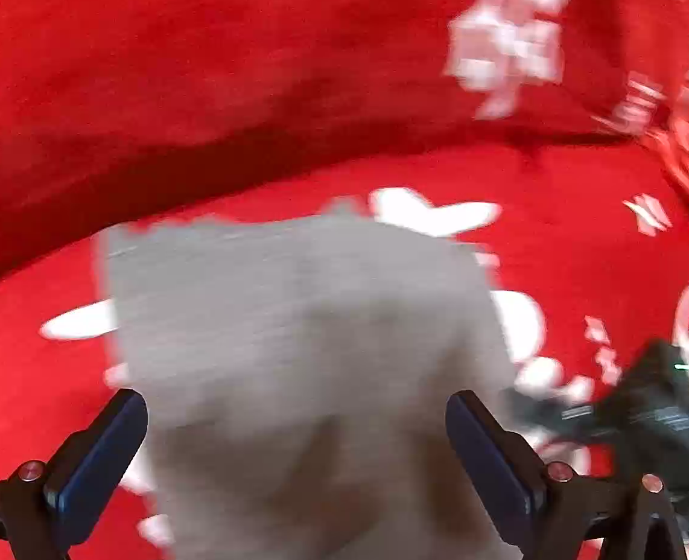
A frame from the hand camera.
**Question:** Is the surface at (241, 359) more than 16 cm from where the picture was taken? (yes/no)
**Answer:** yes

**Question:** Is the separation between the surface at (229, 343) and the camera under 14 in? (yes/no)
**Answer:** yes

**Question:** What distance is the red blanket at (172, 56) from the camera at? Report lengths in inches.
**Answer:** Depth: 5.6 in.

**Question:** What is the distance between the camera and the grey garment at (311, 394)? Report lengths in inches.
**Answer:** Close to 8.4 in.

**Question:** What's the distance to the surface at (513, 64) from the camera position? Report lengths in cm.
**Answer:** I'd say 23.7 cm.

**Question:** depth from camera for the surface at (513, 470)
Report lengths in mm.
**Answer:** Its depth is about 72 mm.

